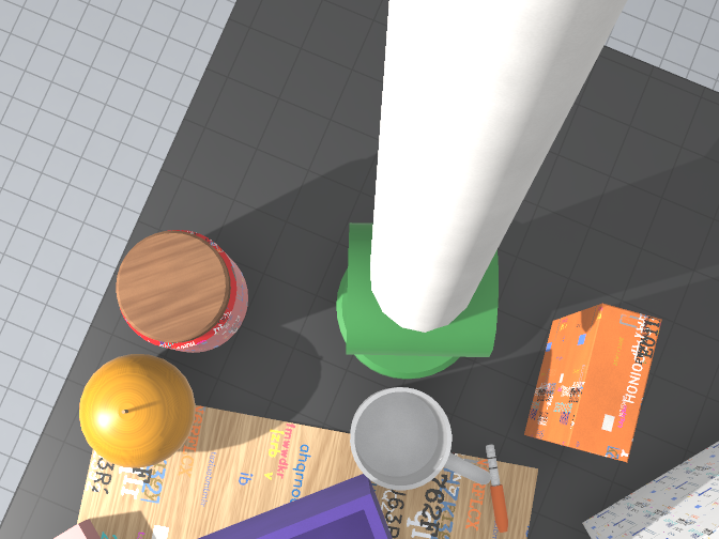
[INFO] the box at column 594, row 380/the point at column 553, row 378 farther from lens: the point at column 553, row 378
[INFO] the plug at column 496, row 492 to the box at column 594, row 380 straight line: 7.0 inches
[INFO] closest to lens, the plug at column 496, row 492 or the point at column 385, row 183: the point at column 385, row 183
